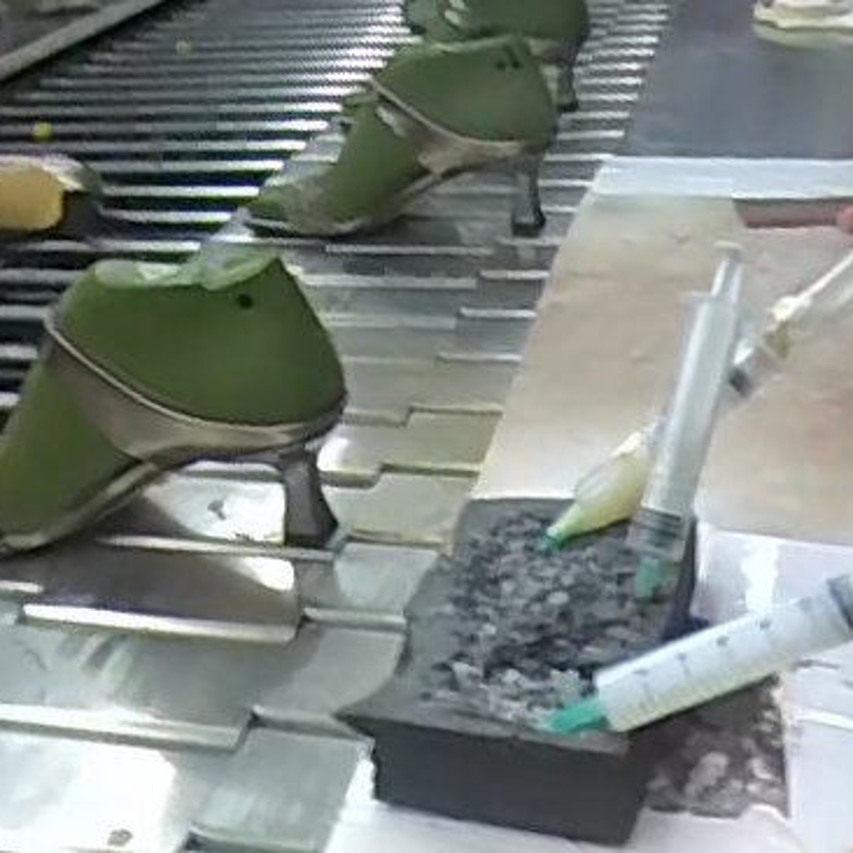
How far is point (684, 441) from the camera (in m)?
0.397
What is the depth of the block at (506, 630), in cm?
41.4
